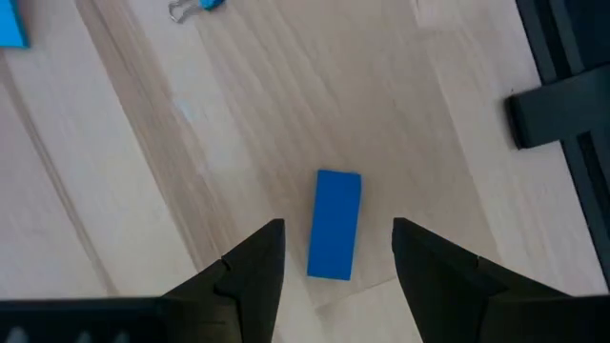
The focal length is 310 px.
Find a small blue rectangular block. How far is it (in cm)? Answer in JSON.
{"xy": [335, 226], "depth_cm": 14.1}
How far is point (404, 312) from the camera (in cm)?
15.2
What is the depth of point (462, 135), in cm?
14.2
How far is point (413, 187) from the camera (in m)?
0.145
